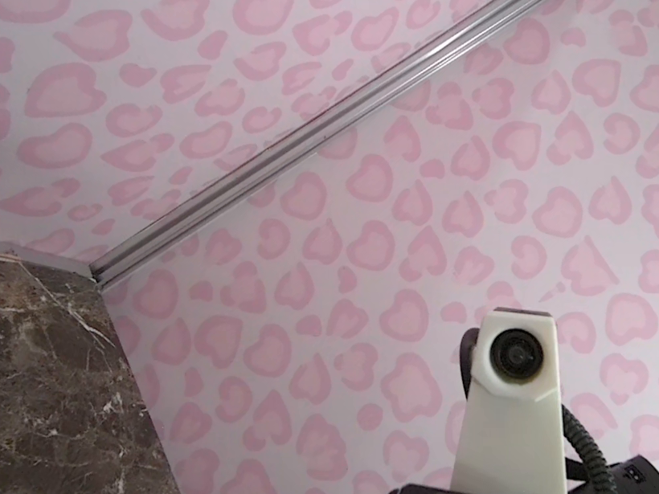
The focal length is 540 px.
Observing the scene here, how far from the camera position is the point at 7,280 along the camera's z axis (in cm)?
66.3

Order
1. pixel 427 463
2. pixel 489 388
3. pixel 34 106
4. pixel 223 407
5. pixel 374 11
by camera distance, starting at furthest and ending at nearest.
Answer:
pixel 223 407
pixel 427 463
pixel 374 11
pixel 34 106
pixel 489 388

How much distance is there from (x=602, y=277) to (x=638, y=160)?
6.74 inches

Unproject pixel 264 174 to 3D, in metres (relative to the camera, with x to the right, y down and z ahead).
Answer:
(-0.094, -0.103, 0.841)

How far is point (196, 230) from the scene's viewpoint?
87.7 cm

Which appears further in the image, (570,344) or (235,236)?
(235,236)

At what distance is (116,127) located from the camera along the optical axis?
648 millimetres

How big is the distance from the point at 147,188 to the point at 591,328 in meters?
0.63

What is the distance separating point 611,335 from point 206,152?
0.60 m

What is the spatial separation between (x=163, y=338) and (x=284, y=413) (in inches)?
8.46

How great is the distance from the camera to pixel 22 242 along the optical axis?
0.74 metres

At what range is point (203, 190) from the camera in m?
0.85

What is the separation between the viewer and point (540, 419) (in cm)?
21.9

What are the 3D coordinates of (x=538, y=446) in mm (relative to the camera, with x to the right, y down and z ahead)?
(88, 79, 218)

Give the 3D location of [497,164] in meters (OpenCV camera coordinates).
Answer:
(0.251, -0.115, 0.775)

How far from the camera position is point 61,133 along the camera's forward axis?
2.031 feet

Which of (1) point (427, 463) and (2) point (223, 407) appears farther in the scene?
(2) point (223, 407)

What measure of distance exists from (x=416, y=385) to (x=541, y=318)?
0.56 m

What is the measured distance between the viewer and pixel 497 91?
2.594 feet

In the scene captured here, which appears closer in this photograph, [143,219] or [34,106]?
[34,106]

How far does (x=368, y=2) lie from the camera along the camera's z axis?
0.67 metres

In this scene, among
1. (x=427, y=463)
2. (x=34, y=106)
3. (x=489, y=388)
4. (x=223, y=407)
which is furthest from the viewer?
(x=223, y=407)

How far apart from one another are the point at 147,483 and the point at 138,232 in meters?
0.34
